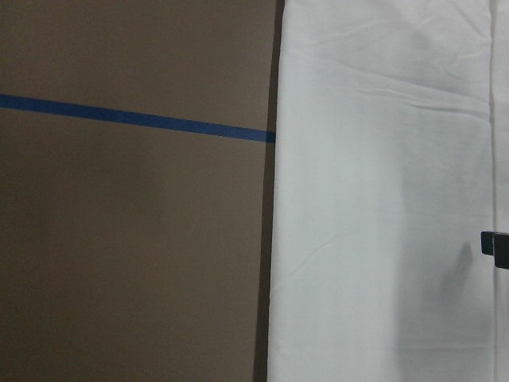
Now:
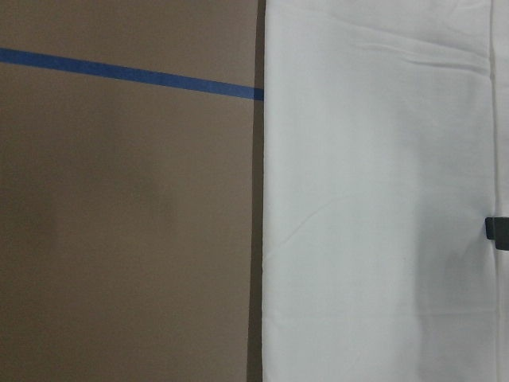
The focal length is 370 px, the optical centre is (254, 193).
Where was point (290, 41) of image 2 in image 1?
[301, 88]
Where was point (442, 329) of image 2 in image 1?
[440, 361]
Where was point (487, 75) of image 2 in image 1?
[486, 119]
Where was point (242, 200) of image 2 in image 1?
[253, 235]
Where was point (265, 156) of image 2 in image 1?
[275, 194]
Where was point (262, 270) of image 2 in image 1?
[270, 302]
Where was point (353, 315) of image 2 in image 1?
[354, 346]
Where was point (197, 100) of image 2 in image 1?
[214, 142]
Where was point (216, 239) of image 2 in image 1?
[228, 271]
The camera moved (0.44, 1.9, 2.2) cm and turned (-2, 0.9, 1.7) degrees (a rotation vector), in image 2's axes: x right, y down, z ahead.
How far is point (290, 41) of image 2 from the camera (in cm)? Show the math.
Match in image 1: (301, 88)
Lens distortion: small
Corrected for the turn = (301, 88) rotated by (2, -0.9, -1.7) degrees = (292, 73)
Shift in y = 73 - 41 = 32 px
Pixels from centre = 73 - 193 = -120 px
Depth = (focal length * move down - pixels from centre * move ahead) / shift = (370 * 1.9 - (-120) * 2.2) / 32 = (703 - (-264)) / 32 = 967 / 32 = 30.2 cm
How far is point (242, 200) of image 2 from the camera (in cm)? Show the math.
Match in image 1: (253, 235)
Lens distortion: small
Corrected for the turn = (253, 235) rotated by (2, -0.9, -1.7) degrees = (248, 222)
Shift in y = 222 - 200 = 22 px
Pixels from centre = 222 - 193 = 29 px
Depth = (focal length * move down - pixels from centre * move ahead) / shift = (370 * 1.9 - 29 * 2.2) / 22 = (703 - 63.8) / 22 = 639.2 / 22 = 29.1 cm
